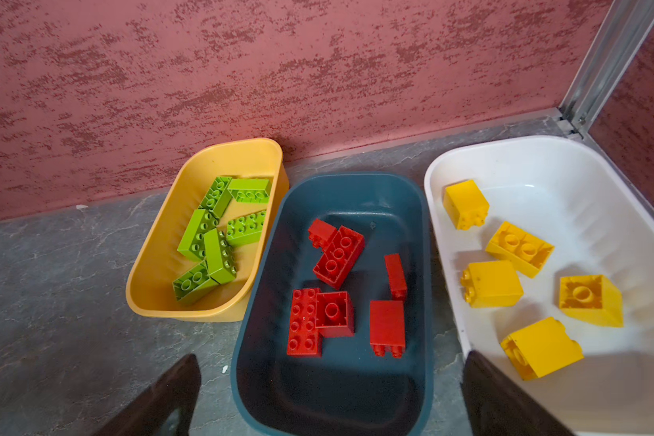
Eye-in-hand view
- Judging by the photo, are the gripper fingertips left of the dark teal-blue tub at column 346, row 404 or right of it? Answer in JSON.
- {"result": "left"}
- Should the gripper move down or up in the image if it needs to back off from the dark teal-blue tub at column 346, row 404? Answer in JSON.
- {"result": "up"}
- Gripper fingertips to the white container at column 634, row 395, straight line: at most 6 in? Answer in JSON.
- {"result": false}
- From the camera's view, does the yellow container at column 245, row 159 sit left or right of the gripper? Answer in JSON.
- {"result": "left"}
- Depth check: is the dark teal-blue tub at column 346, row 404 closer to or farther from the camera than the yellow container at column 245, row 159 is? Answer closer or farther. Answer in JSON.
- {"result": "closer"}
- The dark teal-blue tub at column 346, row 404 remains still. In the picture, must the yellow container at column 245, row 159 travel down or up to get to it? Answer in JSON.
- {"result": "down"}
